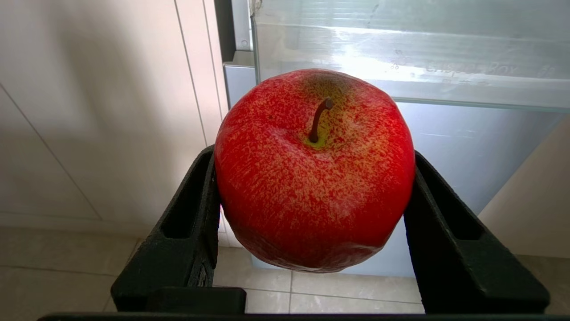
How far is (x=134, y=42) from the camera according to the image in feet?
1.830

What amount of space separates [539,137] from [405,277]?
0.644 m

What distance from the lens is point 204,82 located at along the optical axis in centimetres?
60.8

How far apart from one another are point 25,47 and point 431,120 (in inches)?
31.89

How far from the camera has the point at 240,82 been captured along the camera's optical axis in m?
0.508

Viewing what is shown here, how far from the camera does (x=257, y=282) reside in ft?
3.253

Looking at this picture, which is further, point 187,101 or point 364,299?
point 364,299

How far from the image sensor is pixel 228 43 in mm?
557

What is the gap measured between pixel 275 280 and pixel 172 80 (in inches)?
28.72

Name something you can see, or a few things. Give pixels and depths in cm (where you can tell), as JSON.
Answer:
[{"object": "fridge drawer", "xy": [401, 58]}, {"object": "tiled floor", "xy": [58, 267], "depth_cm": 101.8}, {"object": "red apple", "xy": [314, 169]}]

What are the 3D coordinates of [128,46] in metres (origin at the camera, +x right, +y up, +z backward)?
(-0.308, 0.225, -0.563)

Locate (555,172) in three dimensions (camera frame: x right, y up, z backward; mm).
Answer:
(675, -28, -712)

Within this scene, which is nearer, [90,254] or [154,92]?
[154,92]

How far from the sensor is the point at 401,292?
0.960 metres

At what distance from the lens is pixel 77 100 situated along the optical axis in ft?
2.179

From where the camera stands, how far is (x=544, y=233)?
2.965 ft

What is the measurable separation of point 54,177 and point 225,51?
0.726 metres
